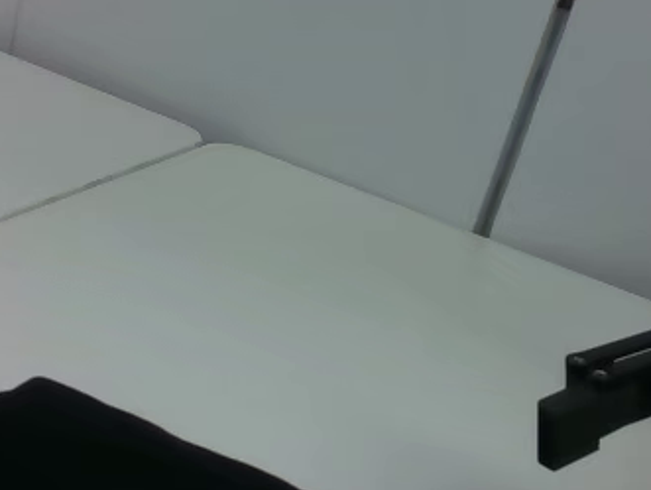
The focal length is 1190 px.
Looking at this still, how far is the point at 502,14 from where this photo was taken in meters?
0.786

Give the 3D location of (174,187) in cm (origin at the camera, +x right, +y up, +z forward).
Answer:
(-9.3, 3.5, 73.5)

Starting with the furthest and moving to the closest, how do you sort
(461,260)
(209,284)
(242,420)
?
1. (461,260)
2. (209,284)
3. (242,420)

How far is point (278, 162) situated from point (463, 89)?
14.2 cm

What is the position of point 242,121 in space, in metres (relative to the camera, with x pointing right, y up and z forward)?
(-0.060, 0.090, 0.865)

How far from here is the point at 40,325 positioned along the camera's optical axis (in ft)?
1.693

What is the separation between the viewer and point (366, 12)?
81.3 cm

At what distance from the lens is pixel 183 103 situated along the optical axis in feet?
2.871

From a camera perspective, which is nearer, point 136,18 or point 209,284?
point 209,284

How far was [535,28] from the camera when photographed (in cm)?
78.2

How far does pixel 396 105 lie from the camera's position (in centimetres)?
82.7

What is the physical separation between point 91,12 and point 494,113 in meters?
0.305

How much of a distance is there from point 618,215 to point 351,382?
0.317 m

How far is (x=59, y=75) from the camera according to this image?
2.924 feet

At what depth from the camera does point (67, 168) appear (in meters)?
0.712

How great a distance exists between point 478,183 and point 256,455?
0.398 metres

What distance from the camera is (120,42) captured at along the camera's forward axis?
87.6cm

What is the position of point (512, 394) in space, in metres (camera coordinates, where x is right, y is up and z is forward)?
(0.091, -0.073, 0.597)

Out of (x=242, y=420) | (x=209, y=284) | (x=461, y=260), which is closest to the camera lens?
(x=242, y=420)

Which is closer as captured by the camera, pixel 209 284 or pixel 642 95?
pixel 209 284

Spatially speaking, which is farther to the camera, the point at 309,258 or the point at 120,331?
the point at 309,258

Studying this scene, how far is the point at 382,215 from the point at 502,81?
4.66 inches

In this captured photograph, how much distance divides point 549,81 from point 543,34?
3.1cm
